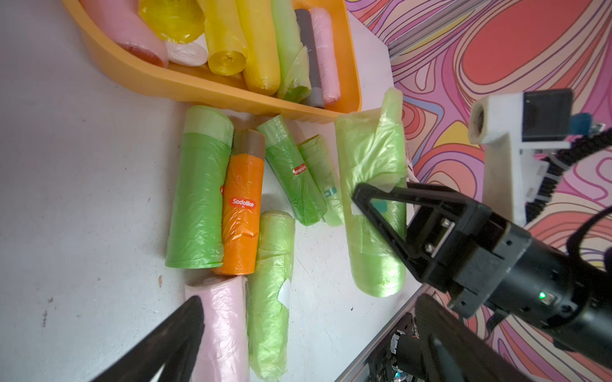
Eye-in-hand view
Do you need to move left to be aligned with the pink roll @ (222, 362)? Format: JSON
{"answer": true}
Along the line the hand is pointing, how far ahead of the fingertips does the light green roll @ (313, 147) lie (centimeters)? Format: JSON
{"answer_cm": 23.8}
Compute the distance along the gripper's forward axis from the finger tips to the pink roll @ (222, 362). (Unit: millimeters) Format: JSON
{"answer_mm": 40}
